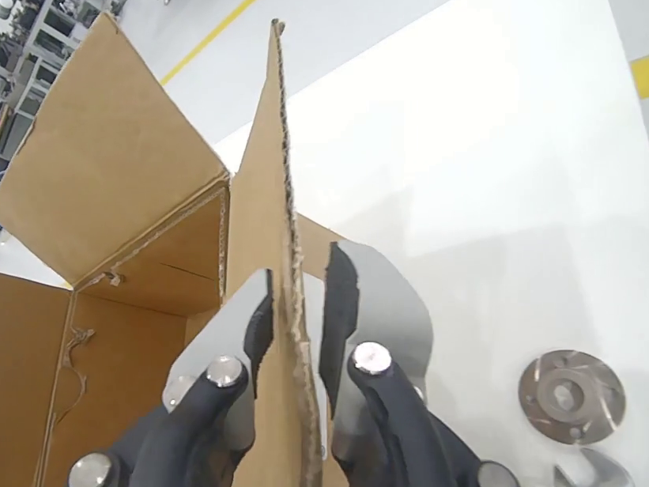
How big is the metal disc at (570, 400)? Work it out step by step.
True size ≈ 5.6 cm
Endpoints: (557, 442), (586, 353)
Apparent size = sqrt((586 - 557)^2 + (442 - 353)^2) = 94 px
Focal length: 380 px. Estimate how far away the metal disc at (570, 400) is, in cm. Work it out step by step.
Distance from the camera = focal length * true size / apparent size = 380 * 5.6 / 94 = 22.6 cm
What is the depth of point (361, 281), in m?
0.105
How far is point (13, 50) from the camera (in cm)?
416.3
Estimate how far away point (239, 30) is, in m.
2.046
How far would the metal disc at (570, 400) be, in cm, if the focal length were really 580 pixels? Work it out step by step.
Distance from the camera = focal length * true size / apparent size = 580 * 5.6 / 94 = 34.6 cm
